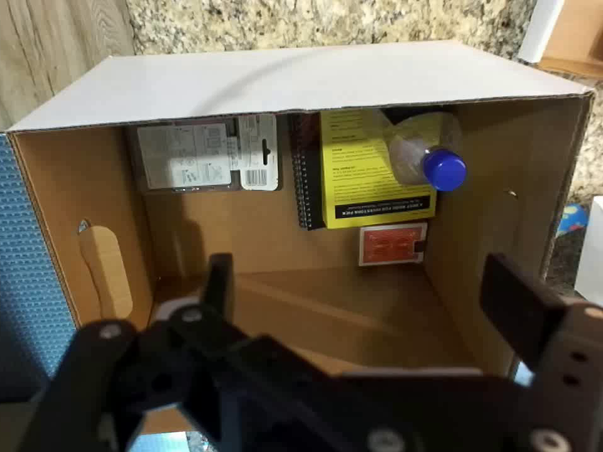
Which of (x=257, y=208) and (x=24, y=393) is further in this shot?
(x=24, y=393)

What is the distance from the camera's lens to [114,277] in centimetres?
39.9

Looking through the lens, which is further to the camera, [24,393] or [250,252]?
[24,393]

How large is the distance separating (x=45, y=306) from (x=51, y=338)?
0.143 metres

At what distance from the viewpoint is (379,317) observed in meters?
0.580

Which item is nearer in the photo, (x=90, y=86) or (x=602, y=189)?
(x=90, y=86)

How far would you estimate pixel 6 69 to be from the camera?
4.055 feet

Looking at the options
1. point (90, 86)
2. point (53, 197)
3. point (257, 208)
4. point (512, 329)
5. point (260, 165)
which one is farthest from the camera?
point (257, 208)

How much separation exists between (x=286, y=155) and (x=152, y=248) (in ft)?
0.726

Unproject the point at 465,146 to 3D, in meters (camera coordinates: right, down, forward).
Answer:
(0.178, -0.087, 0.516)

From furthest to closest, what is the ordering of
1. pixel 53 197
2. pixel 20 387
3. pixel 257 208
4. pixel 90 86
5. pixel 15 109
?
1. pixel 20 387
2. pixel 15 109
3. pixel 257 208
4. pixel 90 86
5. pixel 53 197

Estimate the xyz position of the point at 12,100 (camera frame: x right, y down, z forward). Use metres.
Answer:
(-0.826, -0.359, 1.275)

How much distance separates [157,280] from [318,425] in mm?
600

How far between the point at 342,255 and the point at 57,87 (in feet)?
3.520

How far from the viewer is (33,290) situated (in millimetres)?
1465

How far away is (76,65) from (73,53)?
0.032 meters

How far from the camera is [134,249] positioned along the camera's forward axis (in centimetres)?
53.1

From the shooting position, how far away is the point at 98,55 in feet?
4.124

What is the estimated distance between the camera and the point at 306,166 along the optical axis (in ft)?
1.880

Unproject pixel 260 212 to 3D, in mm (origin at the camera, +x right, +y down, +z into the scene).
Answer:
(-54, -18, 608)

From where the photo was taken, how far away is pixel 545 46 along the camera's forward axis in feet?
1.706

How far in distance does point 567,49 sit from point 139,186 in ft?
1.731

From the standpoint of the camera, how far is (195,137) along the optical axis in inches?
20.76
